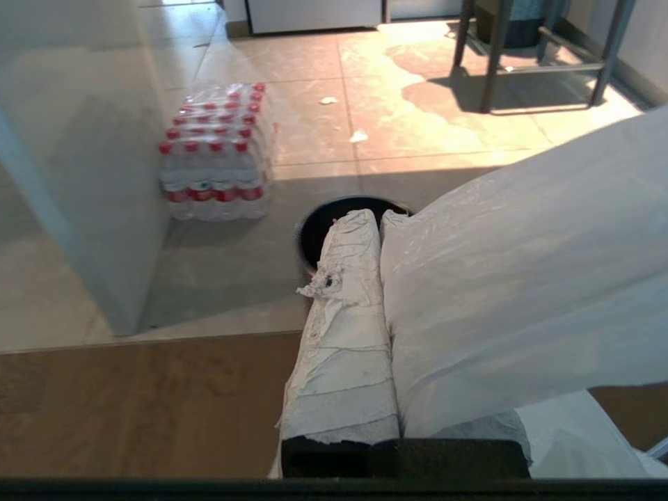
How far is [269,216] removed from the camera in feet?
3.970

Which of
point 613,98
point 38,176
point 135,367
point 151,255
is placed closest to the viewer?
point 38,176

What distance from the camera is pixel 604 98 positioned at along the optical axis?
1631mm

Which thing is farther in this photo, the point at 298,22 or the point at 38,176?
the point at 298,22

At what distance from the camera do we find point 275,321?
0.953 meters

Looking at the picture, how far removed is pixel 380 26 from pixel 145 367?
2.036m

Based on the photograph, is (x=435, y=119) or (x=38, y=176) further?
(x=435, y=119)

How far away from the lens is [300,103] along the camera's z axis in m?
1.682

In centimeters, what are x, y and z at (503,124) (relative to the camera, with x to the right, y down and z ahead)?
(57.2, -42.7, 151.9)

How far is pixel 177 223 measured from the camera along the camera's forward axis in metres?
1.196

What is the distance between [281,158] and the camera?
1.410m

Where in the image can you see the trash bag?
(588, 258)

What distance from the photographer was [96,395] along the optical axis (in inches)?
33.26

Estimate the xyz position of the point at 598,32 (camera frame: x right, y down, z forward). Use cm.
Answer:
(104.0, -86.0, 175.6)

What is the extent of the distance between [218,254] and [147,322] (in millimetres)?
234

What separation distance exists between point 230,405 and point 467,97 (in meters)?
1.392

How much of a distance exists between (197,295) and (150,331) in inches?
4.88

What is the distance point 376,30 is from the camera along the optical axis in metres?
2.245
